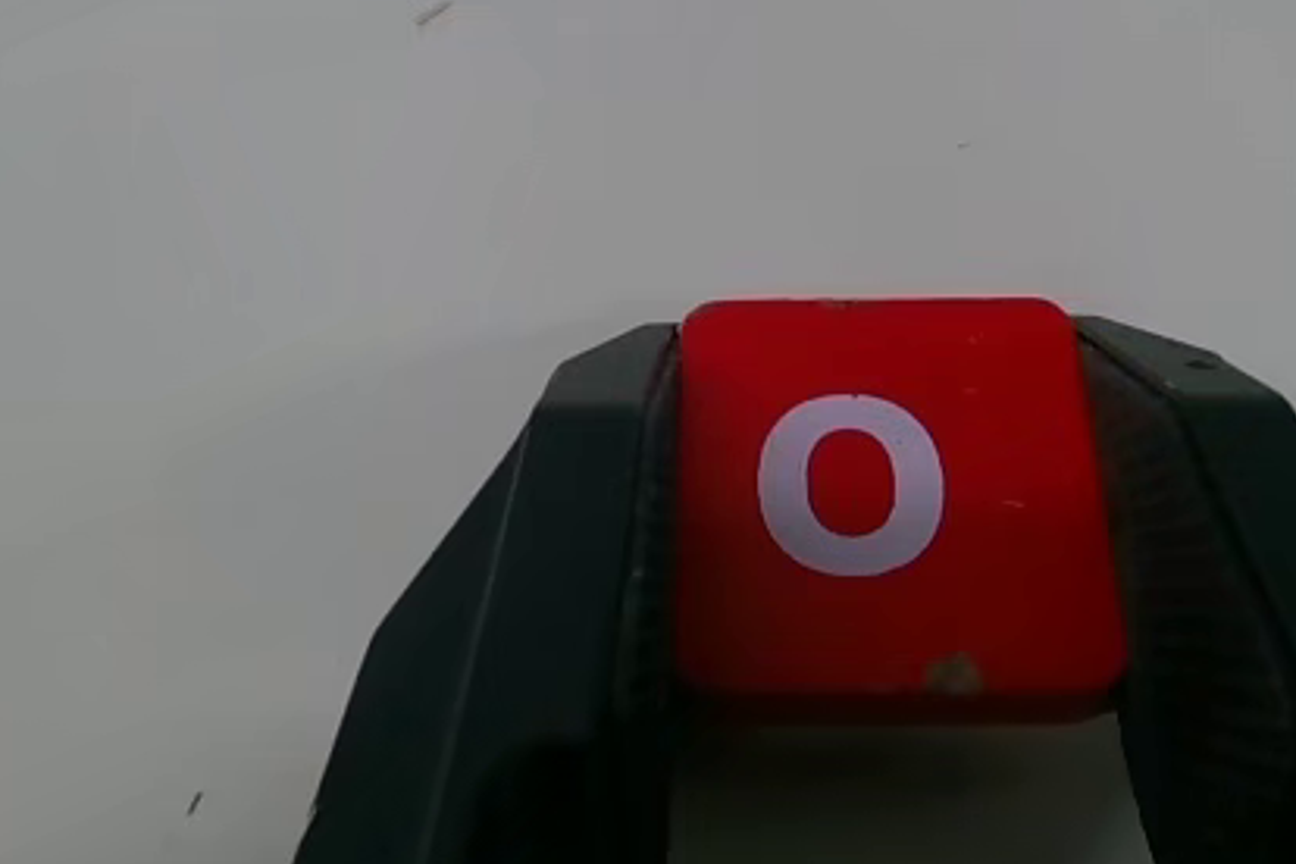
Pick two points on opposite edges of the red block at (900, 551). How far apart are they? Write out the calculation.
Actual span ≈ 3.0 cm
Opposite edges: (900, 302), (900, 718)
Apparent span = 718 - 302 = 416 px
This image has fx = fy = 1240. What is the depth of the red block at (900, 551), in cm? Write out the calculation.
Depth = focal length * actual span / apparent span = 1240 * 3.0 / 416 = 8.9 cm
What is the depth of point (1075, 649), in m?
0.081
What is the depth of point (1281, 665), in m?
0.062
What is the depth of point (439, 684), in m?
0.062
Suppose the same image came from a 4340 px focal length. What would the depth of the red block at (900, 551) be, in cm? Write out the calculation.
Depth = focal length * actual span / apparent span = 4340 * 3.0 / 416 = 31.3 cm
